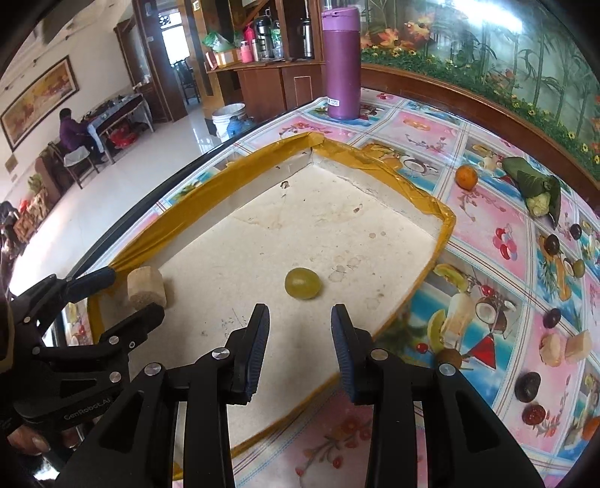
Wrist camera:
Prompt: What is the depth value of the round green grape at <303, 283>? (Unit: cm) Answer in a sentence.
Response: The round green grape at <303, 283> lies at roughly 16.4 cm from the camera.

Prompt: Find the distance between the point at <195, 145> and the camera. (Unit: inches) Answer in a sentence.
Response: The range from the camera to the point at <195, 145> is 82.9 in.

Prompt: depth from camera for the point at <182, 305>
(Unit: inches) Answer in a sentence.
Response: Relative to the camera, the point at <182, 305> sits at a depth of 7.1 in.

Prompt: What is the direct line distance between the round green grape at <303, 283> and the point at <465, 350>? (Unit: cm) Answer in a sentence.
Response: The distance separating the round green grape at <303, 283> and the point at <465, 350> is roughly 14.1 cm.

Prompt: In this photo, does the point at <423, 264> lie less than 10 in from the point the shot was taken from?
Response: Yes.

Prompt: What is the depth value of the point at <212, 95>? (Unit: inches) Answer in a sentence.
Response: The point at <212, 95> lies at roughly 66.5 in from the camera.

